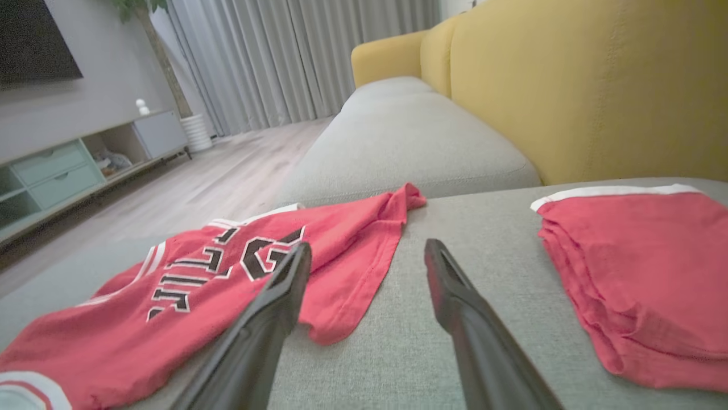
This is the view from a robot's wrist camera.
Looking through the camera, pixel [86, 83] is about 2080 mm away.
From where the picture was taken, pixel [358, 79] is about 2528 mm away.
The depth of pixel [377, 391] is 172 mm.
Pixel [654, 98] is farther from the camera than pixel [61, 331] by 133 mm.
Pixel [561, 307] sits 199 mm from the camera.
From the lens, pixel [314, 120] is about 3412 mm away.
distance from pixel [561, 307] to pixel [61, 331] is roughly 428 mm
